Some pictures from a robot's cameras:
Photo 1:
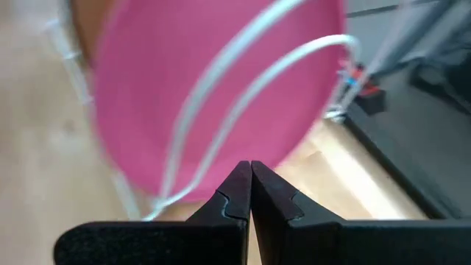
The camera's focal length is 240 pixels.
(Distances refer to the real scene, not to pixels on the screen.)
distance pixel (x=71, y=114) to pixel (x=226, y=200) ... 0.242 m
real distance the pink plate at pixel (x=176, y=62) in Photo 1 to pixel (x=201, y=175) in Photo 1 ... 0.091 m
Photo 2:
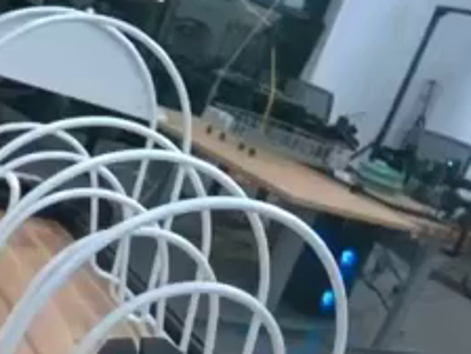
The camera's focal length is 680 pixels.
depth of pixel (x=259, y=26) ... 5.115 m
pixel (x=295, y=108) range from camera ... 4.045 m
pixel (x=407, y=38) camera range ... 5.405 m
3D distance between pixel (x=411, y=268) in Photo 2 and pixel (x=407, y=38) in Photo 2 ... 2.421 m
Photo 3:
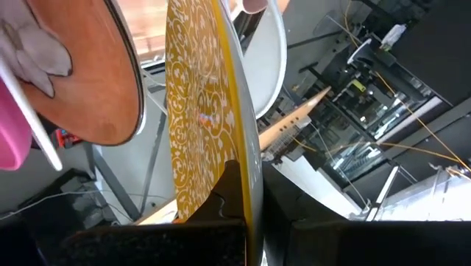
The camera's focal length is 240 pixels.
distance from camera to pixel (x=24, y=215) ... 1.771 m
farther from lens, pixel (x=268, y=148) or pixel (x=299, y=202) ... pixel (x=268, y=148)
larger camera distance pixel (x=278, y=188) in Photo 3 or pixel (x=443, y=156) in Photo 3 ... pixel (x=443, y=156) in Photo 3
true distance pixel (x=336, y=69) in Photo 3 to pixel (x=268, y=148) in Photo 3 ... 1.920 m
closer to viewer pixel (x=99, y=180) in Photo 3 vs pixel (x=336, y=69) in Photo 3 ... pixel (x=99, y=180) in Photo 3
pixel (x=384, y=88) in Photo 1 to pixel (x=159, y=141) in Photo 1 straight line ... 1.925 m
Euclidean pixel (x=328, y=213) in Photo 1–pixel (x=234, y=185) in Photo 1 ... 0.029 m
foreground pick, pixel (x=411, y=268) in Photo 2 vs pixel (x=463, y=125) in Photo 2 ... pixel (x=411, y=268) in Photo 2
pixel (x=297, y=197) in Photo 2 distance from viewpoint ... 2.811 m
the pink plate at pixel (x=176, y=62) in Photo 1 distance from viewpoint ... 0.143 m
